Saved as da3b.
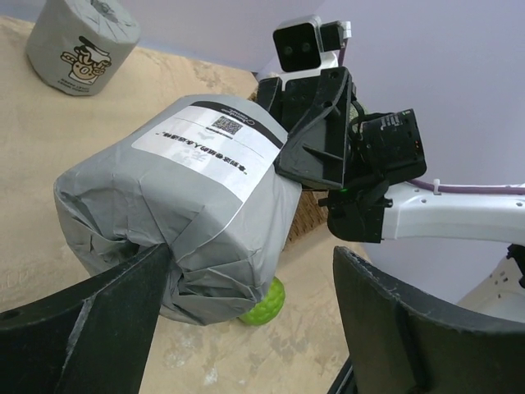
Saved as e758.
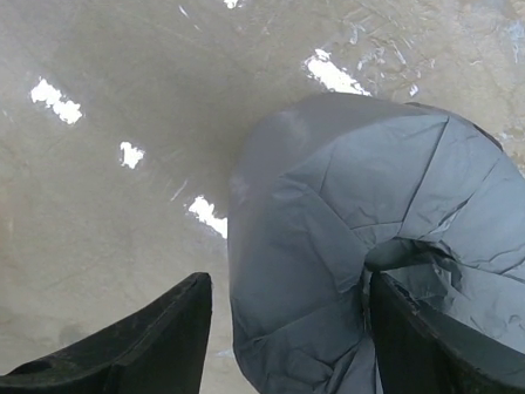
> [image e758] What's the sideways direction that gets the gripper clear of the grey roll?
left
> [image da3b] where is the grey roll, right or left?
left
